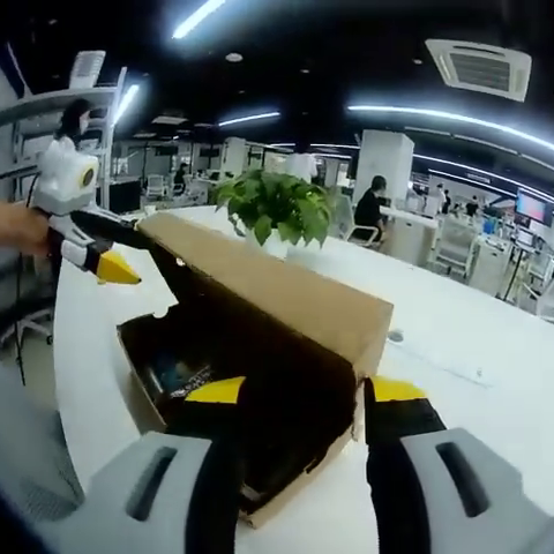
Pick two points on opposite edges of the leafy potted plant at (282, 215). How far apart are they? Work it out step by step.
True span: about 34.5 cm
Edge pixels: (216, 193), (327, 230)
Span in the image = sqrt((327 - 216)^2 + (230 - 193)^2) = 117 px
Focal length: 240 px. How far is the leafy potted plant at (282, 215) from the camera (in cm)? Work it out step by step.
Distance from the camera = focal length * true span / span in the image = 240 * 34.5 / 117 = 70.8 cm
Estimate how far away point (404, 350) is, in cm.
44.6
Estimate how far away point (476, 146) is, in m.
3.696
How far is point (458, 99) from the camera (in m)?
2.197
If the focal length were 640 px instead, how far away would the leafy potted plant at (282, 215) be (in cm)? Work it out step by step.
Distance from the camera = focal length * true span / span in the image = 640 * 34.5 / 117 = 188.7 cm
